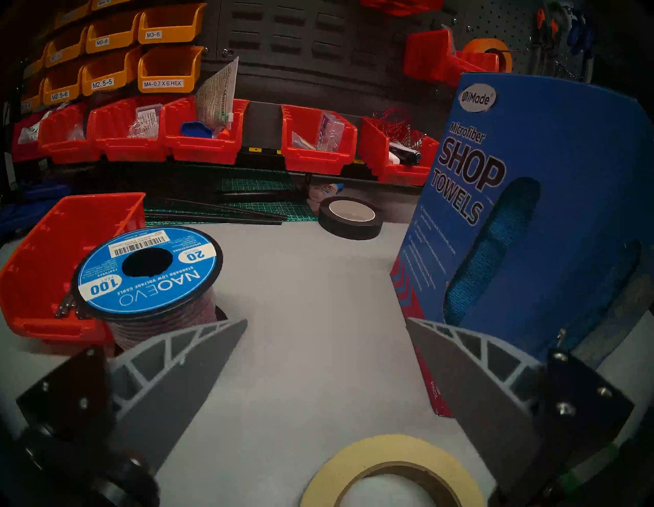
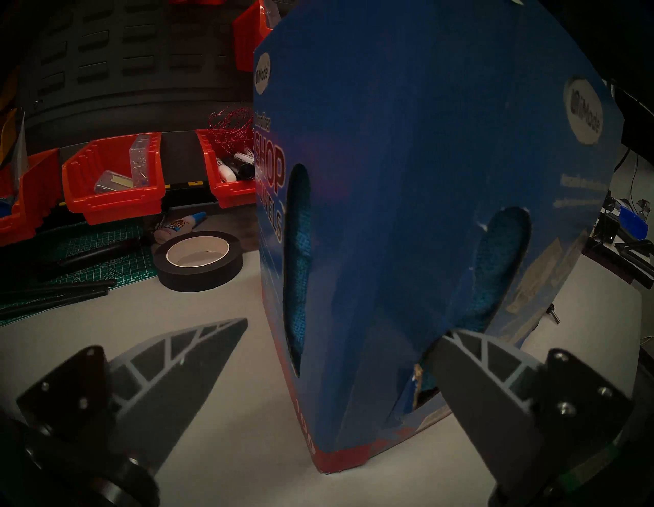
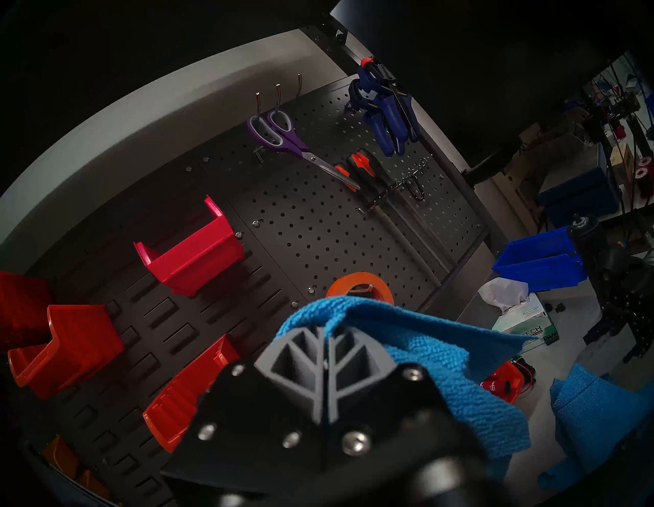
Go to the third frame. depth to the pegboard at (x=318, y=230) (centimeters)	46.2
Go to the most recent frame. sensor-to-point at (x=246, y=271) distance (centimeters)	40.9
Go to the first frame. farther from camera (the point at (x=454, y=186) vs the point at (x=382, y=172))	point at (x=382, y=172)
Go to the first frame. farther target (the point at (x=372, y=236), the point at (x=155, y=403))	point at (x=372, y=236)
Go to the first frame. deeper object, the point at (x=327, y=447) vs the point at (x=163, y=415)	point at (x=327, y=447)
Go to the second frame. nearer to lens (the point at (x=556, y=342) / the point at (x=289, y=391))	point at (x=289, y=391)
